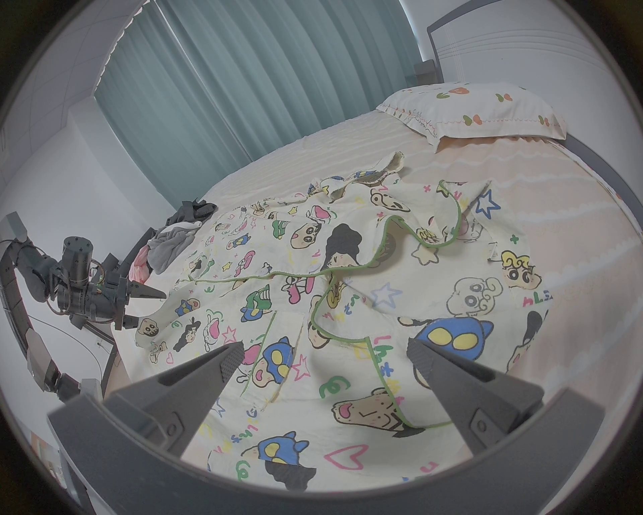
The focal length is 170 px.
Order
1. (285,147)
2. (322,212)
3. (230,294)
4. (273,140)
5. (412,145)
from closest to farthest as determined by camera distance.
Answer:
(230,294) → (322,212) → (412,145) → (285,147) → (273,140)

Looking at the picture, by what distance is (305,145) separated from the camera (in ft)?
2.48

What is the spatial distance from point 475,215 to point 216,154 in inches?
80.20

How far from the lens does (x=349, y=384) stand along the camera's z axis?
0.10 meters

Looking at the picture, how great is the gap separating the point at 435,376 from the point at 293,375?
0.10 meters

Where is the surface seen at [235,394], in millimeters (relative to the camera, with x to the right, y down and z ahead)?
(-80, 126, 125)

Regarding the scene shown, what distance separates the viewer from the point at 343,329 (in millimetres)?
120

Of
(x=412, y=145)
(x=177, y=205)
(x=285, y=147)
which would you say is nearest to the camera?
(x=412, y=145)

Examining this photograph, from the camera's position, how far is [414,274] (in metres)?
0.13

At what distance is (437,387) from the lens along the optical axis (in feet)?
0.19

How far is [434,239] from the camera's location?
5.41 inches

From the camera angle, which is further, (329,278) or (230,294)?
(230,294)

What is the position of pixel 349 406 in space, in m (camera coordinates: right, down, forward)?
(0.018, 0.093, 0.088)

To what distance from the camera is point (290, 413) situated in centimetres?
9.8

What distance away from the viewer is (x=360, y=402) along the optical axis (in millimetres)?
86

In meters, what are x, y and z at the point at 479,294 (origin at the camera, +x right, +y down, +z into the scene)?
(0.115, 0.026, 0.098)

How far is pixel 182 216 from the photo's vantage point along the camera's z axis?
0.56 m

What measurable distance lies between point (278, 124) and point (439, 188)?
1.56 meters

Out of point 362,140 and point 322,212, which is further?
point 362,140

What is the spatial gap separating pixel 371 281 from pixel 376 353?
0.207 ft

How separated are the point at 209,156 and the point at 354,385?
211.8 cm

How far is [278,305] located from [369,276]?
100mm

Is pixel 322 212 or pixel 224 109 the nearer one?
pixel 322 212
